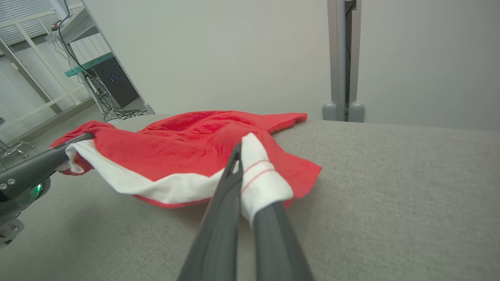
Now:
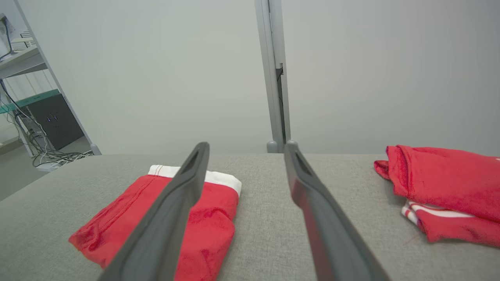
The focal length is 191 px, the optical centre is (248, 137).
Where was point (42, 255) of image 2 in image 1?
[78, 220]
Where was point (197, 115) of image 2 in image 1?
[241, 72]
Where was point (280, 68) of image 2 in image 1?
[352, 0]
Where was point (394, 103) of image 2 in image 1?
out of view
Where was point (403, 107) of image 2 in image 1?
out of view
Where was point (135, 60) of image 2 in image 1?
[173, 9]
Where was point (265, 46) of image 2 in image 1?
out of view
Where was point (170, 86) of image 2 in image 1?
[211, 38]
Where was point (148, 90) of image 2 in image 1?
[189, 44]
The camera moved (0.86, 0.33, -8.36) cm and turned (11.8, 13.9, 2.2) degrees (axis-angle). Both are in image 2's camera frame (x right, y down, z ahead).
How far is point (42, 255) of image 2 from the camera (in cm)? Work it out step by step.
Same point in image 1: (78, 220)
Lens distortion: too large to triangulate
Estimated depth: about 24.2 cm
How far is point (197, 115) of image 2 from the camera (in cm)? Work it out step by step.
Same point in image 1: (241, 72)
Lens distortion: small
Without the rotation = (241, 72) rotated by (-11.8, -13.9, -2.2) degrees = (193, 113)
Disparity in x = 193 - 197 = -4 px, too small to triangulate
Estimated depth: about 71.6 cm
